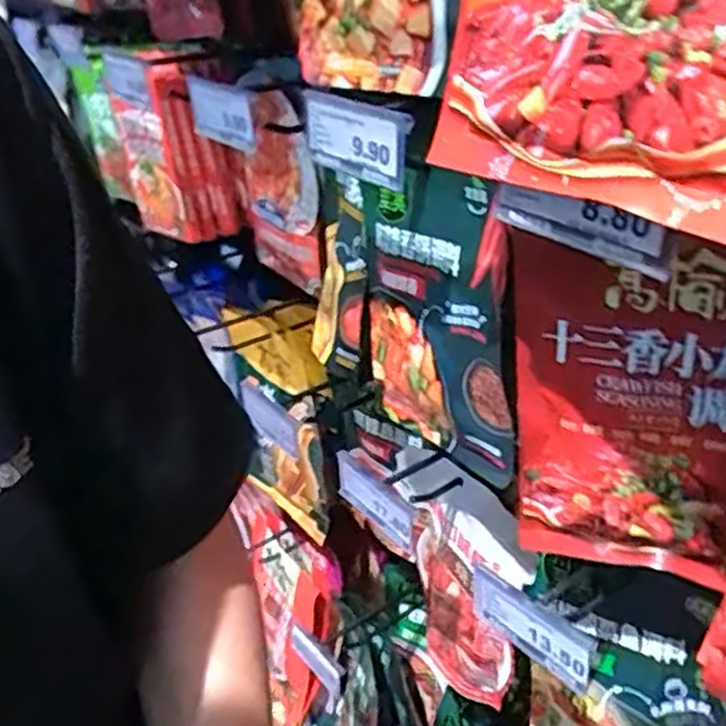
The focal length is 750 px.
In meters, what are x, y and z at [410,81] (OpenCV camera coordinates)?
(0.030, -0.176, 0.469)

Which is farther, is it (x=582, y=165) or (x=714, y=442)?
(x=714, y=442)

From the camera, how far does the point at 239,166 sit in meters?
0.887

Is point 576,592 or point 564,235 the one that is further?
point 576,592

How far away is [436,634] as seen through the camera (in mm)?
785

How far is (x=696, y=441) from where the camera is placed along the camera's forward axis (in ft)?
1.491

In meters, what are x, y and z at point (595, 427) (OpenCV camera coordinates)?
(0.147, 0.041, 0.475)

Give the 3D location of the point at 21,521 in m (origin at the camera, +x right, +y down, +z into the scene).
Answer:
(-0.118, 0.055, 0.259)

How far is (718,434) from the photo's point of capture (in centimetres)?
44.7

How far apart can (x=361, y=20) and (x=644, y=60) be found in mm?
233

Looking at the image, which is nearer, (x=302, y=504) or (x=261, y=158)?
(x=261, y=158)

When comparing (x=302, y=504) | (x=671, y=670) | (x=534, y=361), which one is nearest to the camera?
(x=534, y=361)

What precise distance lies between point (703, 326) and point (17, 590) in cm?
36.6

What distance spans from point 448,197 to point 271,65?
27.9 cm

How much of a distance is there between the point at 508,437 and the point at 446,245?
0.141 metres

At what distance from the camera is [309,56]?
51.4cm

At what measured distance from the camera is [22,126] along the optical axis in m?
0.245

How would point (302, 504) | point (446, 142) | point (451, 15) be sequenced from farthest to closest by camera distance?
point (302, 504)
point (451, 15)
point (446, 142)

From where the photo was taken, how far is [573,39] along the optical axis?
314 mm

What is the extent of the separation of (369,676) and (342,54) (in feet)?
2.533

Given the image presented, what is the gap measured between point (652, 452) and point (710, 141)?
0.776 ft

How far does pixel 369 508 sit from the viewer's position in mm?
635

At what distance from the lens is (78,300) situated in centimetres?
26.7
